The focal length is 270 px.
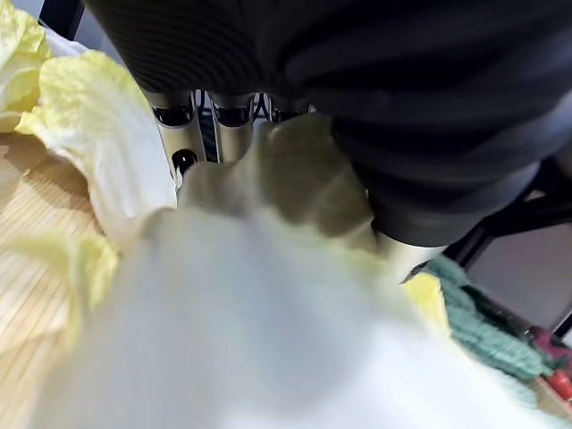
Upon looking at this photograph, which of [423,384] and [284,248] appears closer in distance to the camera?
[423,384]

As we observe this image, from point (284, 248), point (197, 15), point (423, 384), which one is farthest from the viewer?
point (284, 248)

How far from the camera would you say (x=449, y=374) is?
0.260 ft

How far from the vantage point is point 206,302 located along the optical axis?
0.315 ft

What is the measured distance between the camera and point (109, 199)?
0.166m

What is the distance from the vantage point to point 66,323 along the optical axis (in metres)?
0.120

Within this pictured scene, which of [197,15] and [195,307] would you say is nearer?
[197,15]

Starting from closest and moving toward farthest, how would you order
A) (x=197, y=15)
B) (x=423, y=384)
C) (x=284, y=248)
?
(x=197, y=15) < (x=423, y=384) < (x=284, y=248)

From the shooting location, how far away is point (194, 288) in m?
0.099

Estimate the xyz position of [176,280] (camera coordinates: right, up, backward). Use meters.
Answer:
(-0.044, -0.021, -0.102)

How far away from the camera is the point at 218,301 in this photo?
9.5 centimetres

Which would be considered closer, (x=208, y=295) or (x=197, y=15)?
(x=197, y=15)

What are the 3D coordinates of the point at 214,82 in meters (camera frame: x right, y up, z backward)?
(-0.021, 0.038, -0.071)

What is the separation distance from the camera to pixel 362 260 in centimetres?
9.4

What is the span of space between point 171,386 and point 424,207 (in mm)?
116

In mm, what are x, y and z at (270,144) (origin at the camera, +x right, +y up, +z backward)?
(-8, 29, -97)

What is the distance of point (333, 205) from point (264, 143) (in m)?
0.034

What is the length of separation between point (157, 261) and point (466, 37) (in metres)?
0.116

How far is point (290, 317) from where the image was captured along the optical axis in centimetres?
8.5

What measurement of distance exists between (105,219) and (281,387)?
14.4 centimetres

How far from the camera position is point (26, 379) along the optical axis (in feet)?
0.306

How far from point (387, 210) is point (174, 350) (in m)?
0.102

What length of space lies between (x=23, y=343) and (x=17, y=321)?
0.010 metres
